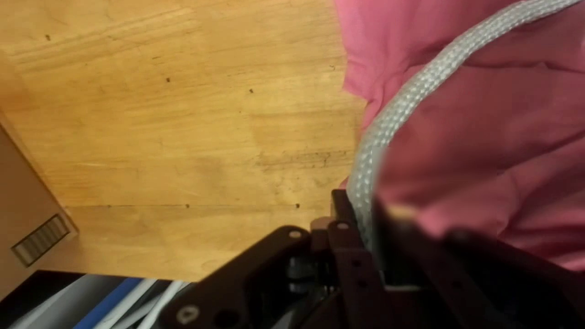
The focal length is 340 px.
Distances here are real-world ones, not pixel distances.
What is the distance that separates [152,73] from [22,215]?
0.30 meters

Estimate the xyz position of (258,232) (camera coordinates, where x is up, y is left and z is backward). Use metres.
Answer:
(-0.086, 0.046, -0.437)

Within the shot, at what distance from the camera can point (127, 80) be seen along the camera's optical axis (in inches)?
14.43

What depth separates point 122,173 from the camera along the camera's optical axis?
17.51 inches

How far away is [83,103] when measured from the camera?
399 mm

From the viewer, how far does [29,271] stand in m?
0.47

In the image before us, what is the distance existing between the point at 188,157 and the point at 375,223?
30.8cm

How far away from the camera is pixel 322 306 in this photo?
0.09 meters

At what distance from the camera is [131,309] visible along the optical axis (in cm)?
106.4

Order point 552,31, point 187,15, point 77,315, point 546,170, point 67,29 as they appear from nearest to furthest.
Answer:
1. point 552,31
2. point 546,170
3. point 187,15
4. point 67,29
5. point 77,315

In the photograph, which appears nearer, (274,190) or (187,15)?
(187,15)

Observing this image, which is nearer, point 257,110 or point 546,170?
point 546,170

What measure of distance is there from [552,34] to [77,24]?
420 millimetres

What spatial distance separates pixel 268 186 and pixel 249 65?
0.14m

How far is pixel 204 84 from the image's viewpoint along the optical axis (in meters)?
0.35

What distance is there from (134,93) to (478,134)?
13.58 inches

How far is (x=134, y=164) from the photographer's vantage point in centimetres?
43.0

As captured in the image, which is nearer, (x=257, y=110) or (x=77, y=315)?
(x=257, y=110)

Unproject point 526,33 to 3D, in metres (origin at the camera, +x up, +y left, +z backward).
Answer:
(0.093, -0.161, -0.233)

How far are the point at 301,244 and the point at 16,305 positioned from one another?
92.7cm

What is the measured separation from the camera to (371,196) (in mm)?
153

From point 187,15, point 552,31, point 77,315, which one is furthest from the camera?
point 77,315

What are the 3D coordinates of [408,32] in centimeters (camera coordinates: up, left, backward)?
(10.9, -9.2, -27.1)
